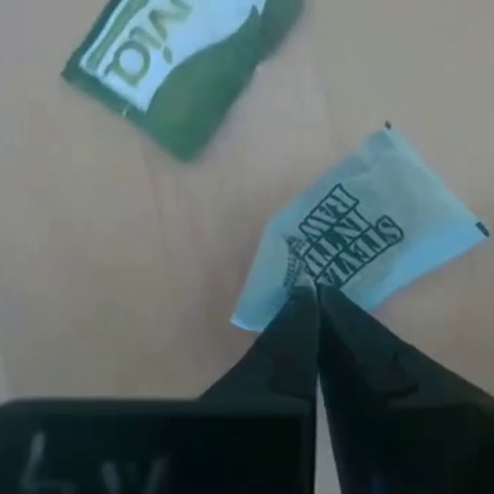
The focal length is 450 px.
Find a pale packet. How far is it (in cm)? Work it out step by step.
Location: (365, 233)
Endpoints: (254, 330), (438, 178)
Span in pixels = sqrt((438 - 254)^2 + (330 - 178)^2) = 239 px
Actual span ≈ 5.3 cm
Depth = focal length * actual span / span in pixels = 450 * 5.3 / 239 = 10.0 cm
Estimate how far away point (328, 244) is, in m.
0.100
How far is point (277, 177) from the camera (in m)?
0.097
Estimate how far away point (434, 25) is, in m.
0.098
